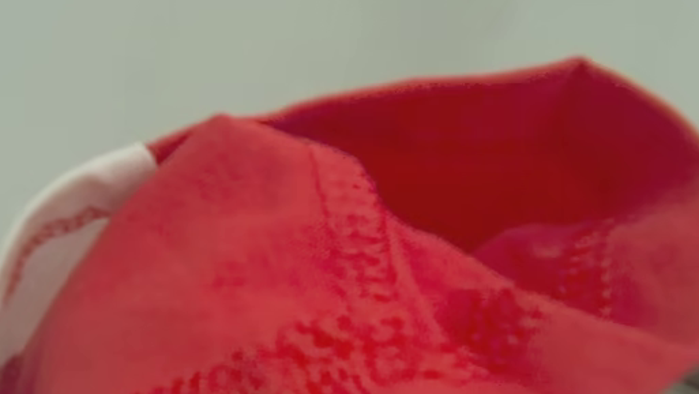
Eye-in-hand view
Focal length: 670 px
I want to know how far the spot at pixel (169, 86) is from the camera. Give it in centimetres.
Depth: 43.8cm.
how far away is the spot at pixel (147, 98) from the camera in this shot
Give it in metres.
Roughly 0.431m from the viewpoint.
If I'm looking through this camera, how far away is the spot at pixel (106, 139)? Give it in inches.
About 16.6in.
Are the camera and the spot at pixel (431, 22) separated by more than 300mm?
yes
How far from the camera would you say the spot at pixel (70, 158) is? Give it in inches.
It's 16.1in away.
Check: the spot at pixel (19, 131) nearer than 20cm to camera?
no
